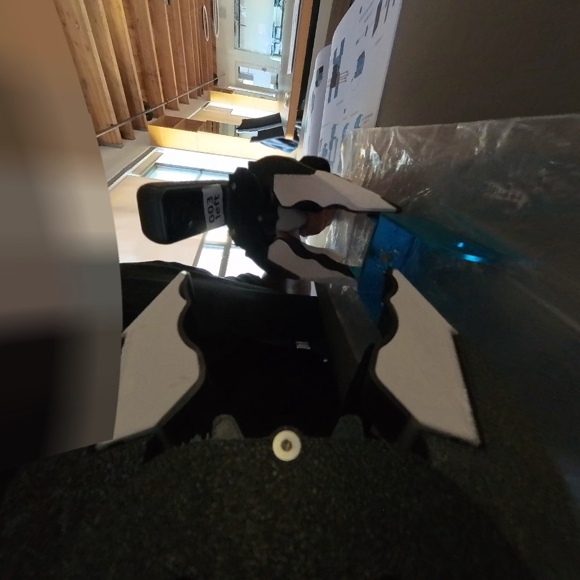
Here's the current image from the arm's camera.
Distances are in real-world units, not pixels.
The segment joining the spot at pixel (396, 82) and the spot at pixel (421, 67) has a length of 3.2 cm.
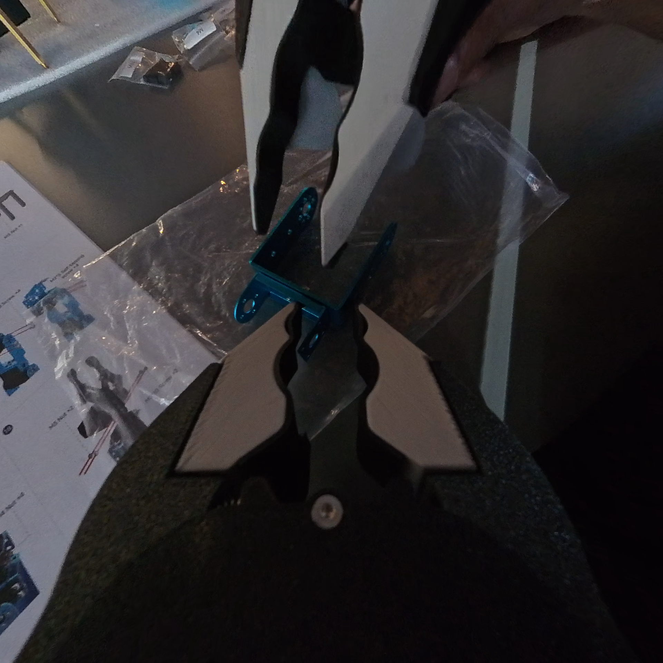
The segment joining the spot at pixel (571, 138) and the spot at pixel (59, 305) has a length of 35.2 cm.
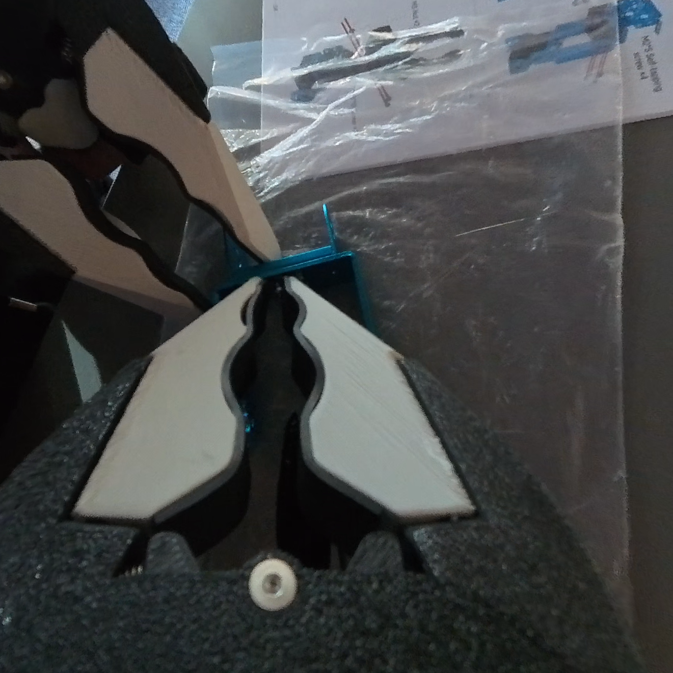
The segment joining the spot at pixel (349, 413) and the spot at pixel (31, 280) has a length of 19.7 cm.
